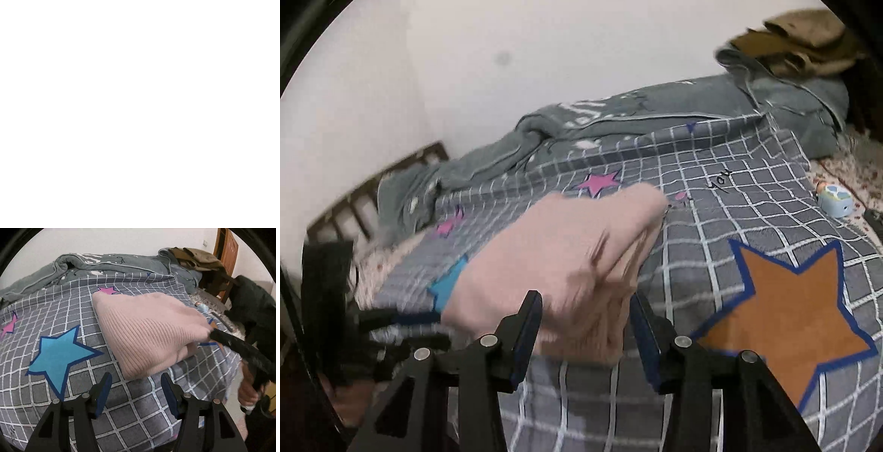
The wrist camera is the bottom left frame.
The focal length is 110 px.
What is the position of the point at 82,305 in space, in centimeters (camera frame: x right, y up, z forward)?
(-17.9, 14.1, 29.8)

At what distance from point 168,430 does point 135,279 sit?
23.29 inches

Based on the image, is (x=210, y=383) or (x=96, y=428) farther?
(x=210, y=383)

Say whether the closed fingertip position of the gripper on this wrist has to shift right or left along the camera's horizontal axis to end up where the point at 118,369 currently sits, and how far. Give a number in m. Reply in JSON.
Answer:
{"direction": "left", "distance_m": 0.029}

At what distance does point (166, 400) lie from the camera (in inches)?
6.63

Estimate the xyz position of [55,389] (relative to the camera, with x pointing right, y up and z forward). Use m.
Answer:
(-0.128, -0.066, 0.122)

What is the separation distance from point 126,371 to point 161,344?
0.190 feet

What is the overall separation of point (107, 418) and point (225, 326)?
54.3 centimetres

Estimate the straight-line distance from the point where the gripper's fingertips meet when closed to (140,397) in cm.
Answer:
5.7

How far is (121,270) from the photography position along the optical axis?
0.426 m

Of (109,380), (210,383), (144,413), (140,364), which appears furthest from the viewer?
(210,383)

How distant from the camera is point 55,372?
13.8 cm

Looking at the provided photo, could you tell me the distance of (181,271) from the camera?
0.505m

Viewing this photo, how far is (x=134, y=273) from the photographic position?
432 mm

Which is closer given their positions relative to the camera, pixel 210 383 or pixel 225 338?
pixel 225 338

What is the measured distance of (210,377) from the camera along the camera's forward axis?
8.27 inches

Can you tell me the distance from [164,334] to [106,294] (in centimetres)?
20.8

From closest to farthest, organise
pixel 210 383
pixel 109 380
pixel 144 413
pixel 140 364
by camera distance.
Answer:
1. pixel 109 380
2. pixel 140 364
3. pixel 144 413
4. pixel 210 383

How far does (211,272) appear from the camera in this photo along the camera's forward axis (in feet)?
1.721

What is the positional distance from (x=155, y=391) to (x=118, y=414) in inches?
2.90

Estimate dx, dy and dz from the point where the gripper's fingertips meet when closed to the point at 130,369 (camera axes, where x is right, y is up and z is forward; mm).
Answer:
(-7, 7, -1)

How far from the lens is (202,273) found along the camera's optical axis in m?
0.572

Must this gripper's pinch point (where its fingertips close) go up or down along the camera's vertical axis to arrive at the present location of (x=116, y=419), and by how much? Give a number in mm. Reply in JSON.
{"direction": "down", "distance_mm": 79}

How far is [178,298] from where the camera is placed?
46.3cm

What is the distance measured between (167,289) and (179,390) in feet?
1.981

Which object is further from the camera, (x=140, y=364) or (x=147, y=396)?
(x=147, y=396)

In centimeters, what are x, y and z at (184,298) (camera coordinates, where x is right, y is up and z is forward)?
(26.2, 27.1, 48.9)
